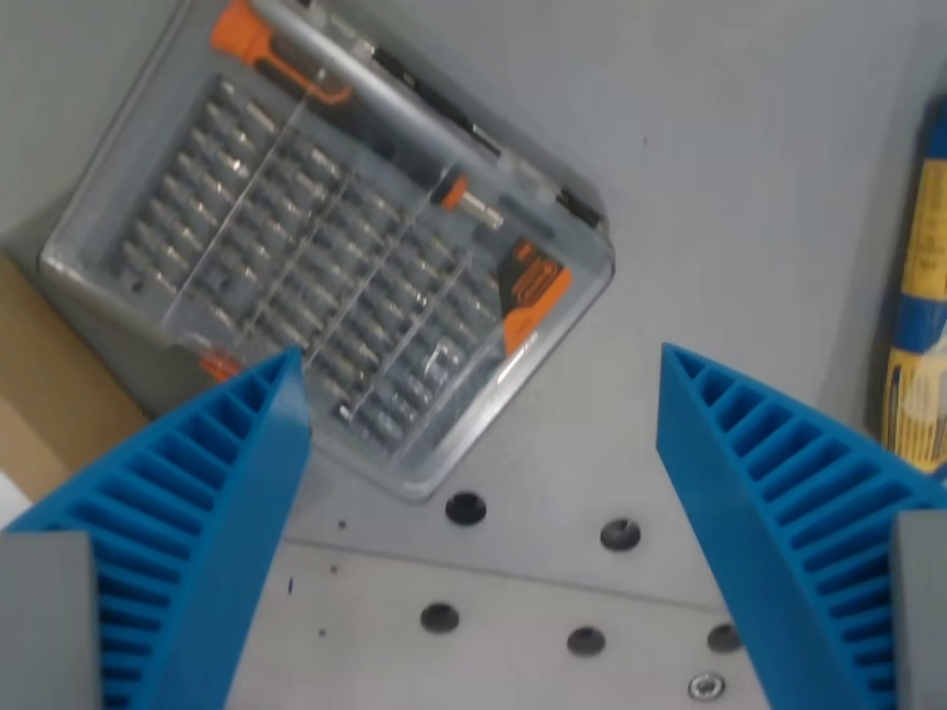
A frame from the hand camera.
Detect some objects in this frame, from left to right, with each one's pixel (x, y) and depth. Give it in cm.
1. brown cardboard box: [61, 410], 31.9 cm
2. clear screwdriver bit case: [273, 179], 31.3 cm

